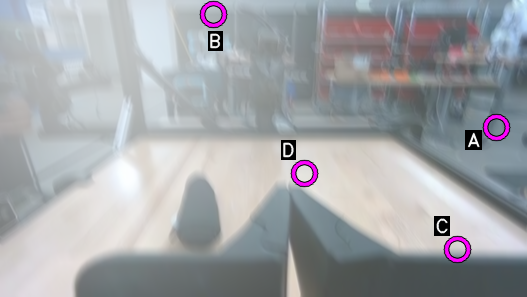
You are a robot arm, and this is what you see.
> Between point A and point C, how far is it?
3.719 metres
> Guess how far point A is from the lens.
3.099 metres
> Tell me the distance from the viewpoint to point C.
0.340 metres
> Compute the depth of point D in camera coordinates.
0.535 metres
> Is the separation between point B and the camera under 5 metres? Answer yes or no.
yes
